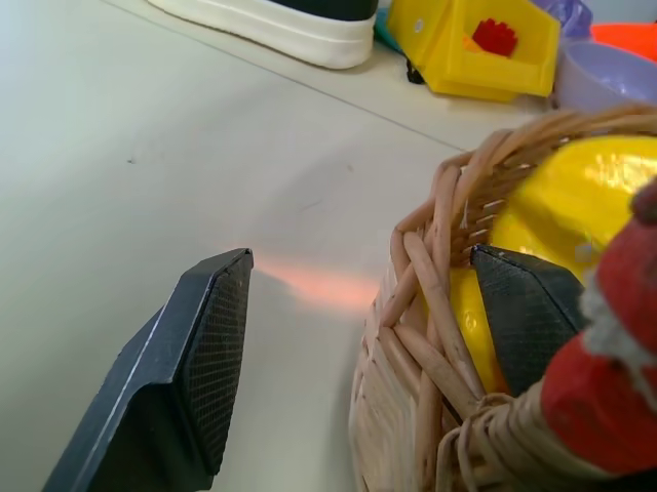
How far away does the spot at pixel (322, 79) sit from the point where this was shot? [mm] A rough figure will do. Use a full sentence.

Relative to the camera, the spot at pixel (322, 79) sits at a depth of 359 mm.

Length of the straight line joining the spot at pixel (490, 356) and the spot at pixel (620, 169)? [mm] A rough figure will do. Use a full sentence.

The real-world distance between the spot at pixel (490, 356) and the spot at pixel (620, 169) is approximately 72 mm.

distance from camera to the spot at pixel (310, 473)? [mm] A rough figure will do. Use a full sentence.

In camera coordinates, the spot at pixel (310, 473) has a depth of 142 mm.

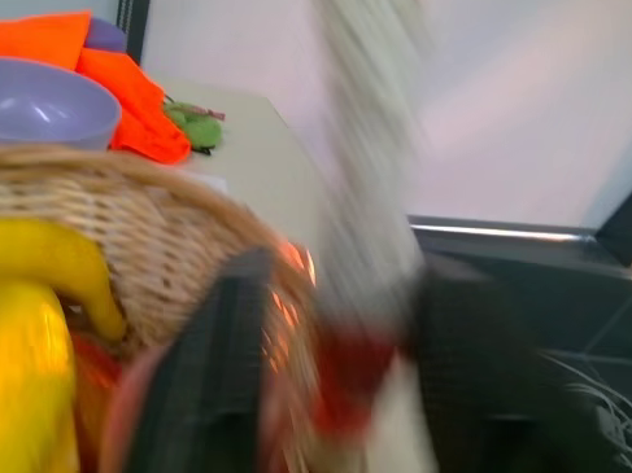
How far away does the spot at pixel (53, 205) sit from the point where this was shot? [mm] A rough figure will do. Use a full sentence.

Relative to the camera, the spot at pixel (53, 205) sits at a depth of 205 mm.

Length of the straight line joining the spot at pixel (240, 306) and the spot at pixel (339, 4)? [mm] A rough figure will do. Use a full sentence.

The real-world distance between the spot at pixel (240, 306) and the spot at pixel (339, 4) is approximately 44 mm.

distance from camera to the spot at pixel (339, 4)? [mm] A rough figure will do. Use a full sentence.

In camera coordinates, the spot at pixel (339, 4) has a depth of 68 mm.

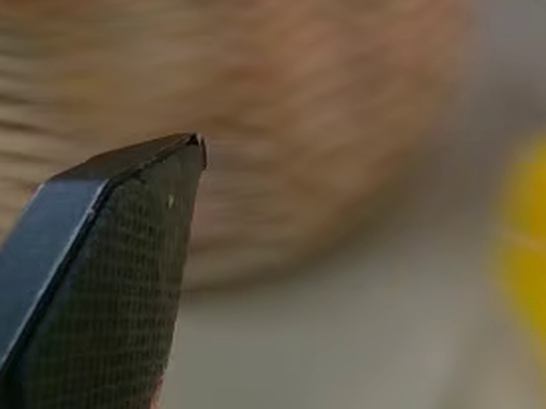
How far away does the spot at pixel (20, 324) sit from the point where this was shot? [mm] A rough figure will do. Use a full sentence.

Relative to the camera, the spot at pixel (20, 324) sits at a depth of 66 mm.

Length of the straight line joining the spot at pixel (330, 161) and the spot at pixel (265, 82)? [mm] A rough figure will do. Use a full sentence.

The real-world distance between the spot at pixel (330, 161) and the spot at pixel (265, 82) is approximately 33 mm.

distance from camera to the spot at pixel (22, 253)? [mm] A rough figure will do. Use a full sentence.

In camera coordinates, the spot at pixel (22, 253) has a depth of 72 mm.

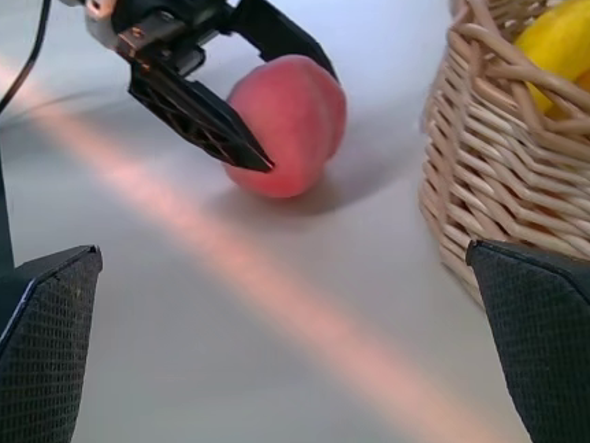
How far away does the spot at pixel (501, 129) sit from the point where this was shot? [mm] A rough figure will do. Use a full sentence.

Relative to the camera, the spot at pixel (501, 129) sits at a depth of 190 mm.

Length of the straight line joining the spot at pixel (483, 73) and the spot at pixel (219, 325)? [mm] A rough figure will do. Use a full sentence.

The real-world distance between the spot at pixel (483, 73) and the spot at pixel (219, 325) is approximately 139 mm.

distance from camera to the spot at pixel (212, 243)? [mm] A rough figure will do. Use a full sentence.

In camera coordinates, the spot at pixel (212, 243) has a depth of 259 mm.

